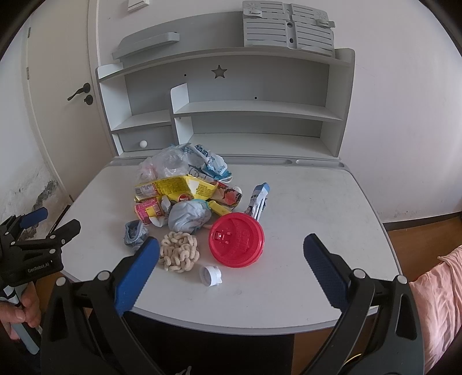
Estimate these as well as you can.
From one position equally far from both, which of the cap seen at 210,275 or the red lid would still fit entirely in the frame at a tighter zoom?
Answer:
The cap.
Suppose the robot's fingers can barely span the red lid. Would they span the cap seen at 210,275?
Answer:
Yes.
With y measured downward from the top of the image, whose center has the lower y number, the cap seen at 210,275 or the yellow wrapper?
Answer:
The yellow wrapper.
